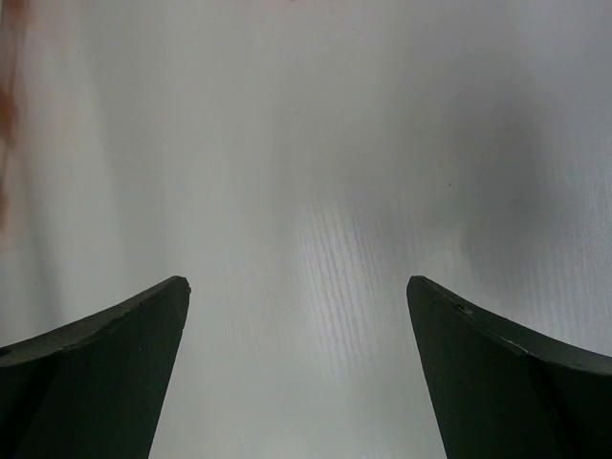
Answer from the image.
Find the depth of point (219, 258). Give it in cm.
Close to 28.7 cm.

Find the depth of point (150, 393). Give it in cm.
Close to 11.5 cm.

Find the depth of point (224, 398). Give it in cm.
Close to 30.5 cm.

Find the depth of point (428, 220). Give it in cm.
Close to 19.3 cm.

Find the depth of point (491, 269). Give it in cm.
Close to 17.9 cm.

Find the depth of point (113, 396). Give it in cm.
Close to 9.3 cm.

